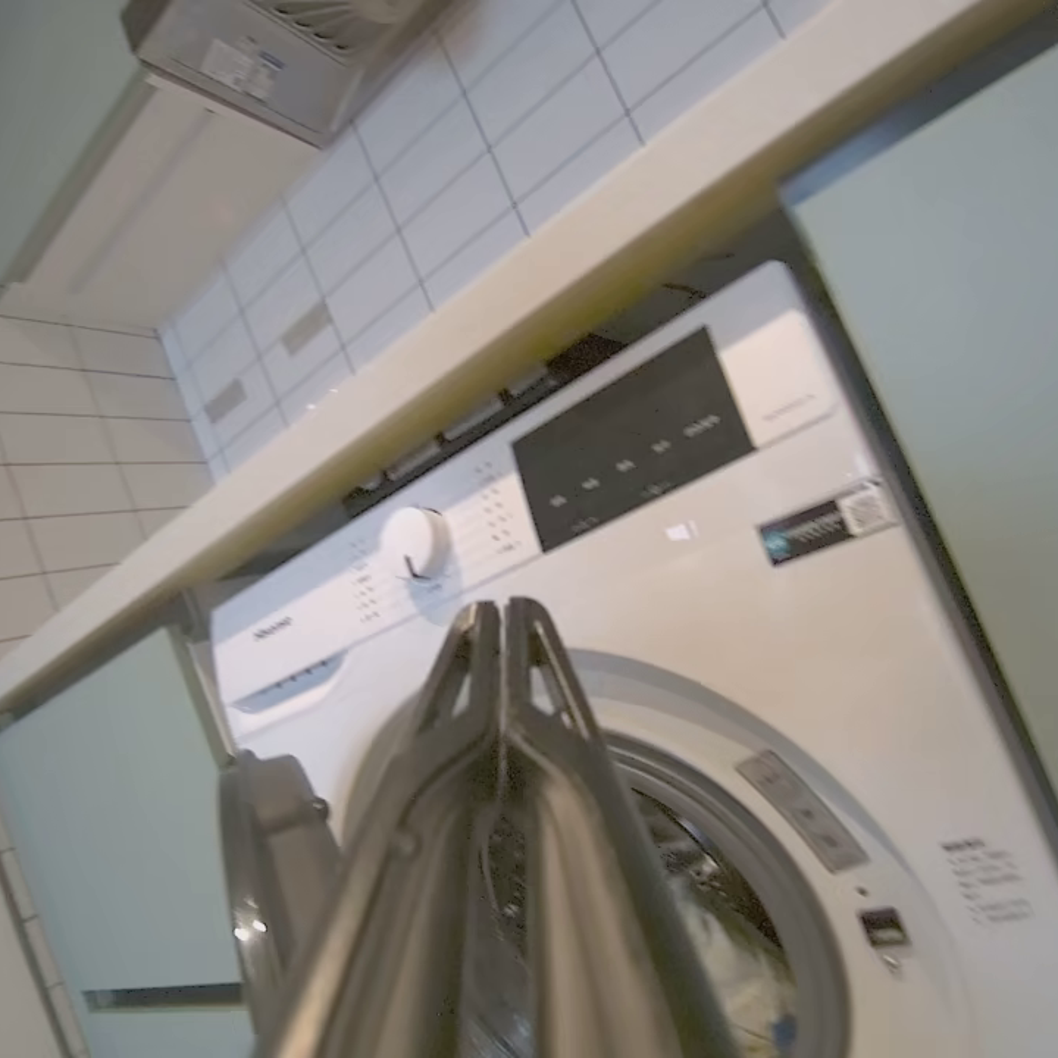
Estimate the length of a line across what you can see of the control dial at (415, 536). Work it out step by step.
Physical size ~ 5.7 cm
Edge pixels: (415, 507), (415, 579)
Size in pixels = 579 - 507 = 72 px
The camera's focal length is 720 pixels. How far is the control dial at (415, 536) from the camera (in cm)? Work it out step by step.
Depth = focal length * physical size / size in pixels = 720 * 5.7 / 72 = 57.0 cm
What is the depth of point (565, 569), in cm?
48.4
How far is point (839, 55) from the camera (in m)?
0.343
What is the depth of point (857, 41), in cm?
33.7
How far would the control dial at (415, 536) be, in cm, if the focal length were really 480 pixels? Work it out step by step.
Depth = focal length * physical size / size in pixels = 480 * 5.7 / 72 = 38.0 cm
